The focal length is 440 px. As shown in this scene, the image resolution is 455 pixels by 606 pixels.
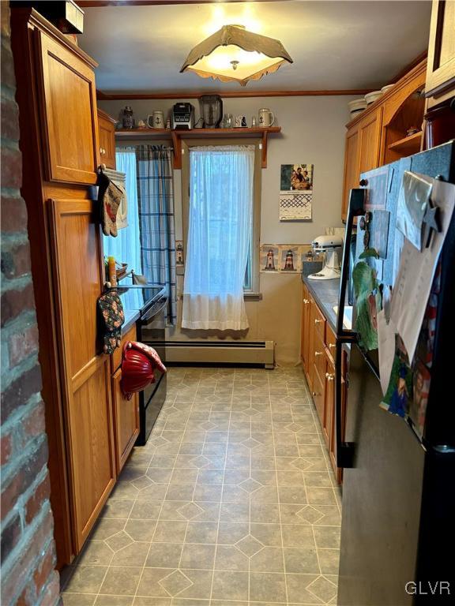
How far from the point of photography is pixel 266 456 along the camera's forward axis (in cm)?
276

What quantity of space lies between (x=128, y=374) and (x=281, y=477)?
107cm

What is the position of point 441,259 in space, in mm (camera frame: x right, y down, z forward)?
(325, -65, 663)

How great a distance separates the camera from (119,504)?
231 cm

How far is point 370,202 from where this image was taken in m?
1.16

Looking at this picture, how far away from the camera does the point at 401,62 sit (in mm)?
3062

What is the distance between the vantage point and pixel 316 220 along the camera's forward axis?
4.06 metres

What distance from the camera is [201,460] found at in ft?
8.91

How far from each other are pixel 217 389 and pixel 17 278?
3.16 metres

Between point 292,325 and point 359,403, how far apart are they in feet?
9.93

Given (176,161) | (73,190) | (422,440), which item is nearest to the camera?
(422,440)

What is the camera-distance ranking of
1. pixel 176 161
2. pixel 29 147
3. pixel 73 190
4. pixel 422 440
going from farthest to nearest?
1. pixel 176 161
2. pixel 73 190
3. pixel 29 147
4. pixel 422 440

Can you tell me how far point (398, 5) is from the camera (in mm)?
2172

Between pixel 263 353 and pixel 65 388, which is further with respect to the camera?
pixel 263 353

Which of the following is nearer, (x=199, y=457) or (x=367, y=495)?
(x=367, y=495)

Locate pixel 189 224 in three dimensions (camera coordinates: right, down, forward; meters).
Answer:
(-0.35, -0.73, 4.07)

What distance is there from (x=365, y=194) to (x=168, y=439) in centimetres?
227

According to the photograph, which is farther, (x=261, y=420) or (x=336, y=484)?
(x=261, y=420)

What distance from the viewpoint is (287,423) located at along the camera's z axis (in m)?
3.18

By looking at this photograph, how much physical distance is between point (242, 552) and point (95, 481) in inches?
29.3

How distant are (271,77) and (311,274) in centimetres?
166

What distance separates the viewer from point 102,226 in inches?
79.2

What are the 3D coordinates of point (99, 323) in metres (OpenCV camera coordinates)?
(-0.59, 0.10, 2.02)
